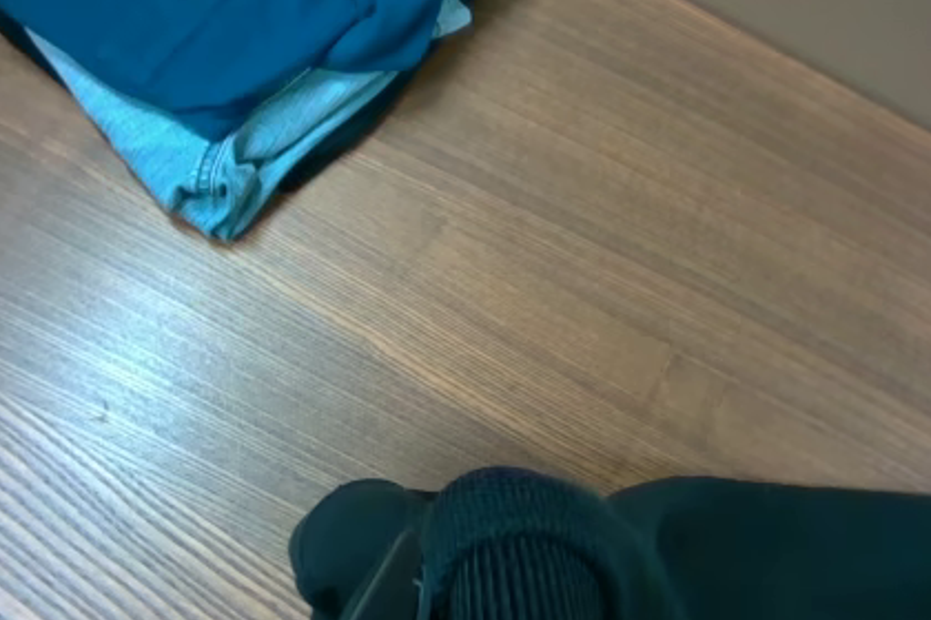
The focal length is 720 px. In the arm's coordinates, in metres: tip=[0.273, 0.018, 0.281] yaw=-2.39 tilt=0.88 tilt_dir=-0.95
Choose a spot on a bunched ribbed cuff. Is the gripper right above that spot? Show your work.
Bunched ribbed cuff: at (510, 574)
Going straight down, the gripper lands at: (358, 606)
Error right in the picture ≈ 0.004 m
Error up in the picture ≈ -0.002 m
Picture right, in the arm's axes = (cos(yaw), sin(yaw)) = (cos(-2.39), sin(-2.39)) = (-0.731, -0.683)
Picture up, in the arm's axes = (-sin(yaw), cos(yaw)) = (0.683, -0.731)
Move = error right × picture right + error up × picture up = 0.004 × (-0.731, -0.683) + (-0.002) × (0.683, -0.731) = (-0.004, -0.001) m
New position = tip + move = (0.273, 0.018) + (-0.004, -0.001) = (0.269, 0.017) m
Length of the move = √((-0.004)² + (-0.001)²) = 0.004 m
Lined up (within 0.02 m)? 0.004 < 0.02, so yes
